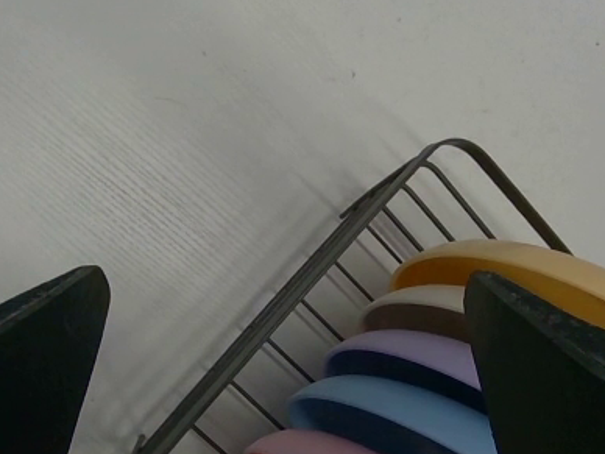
what is distance of pixel (406, 124) to the camera
(Unit: mm) 406
what is distance of pixel (144, 108) to the camera
(Unit: mm) 345
what is distance of pixel (261, 389) to the camera
(Unit: mm) 355
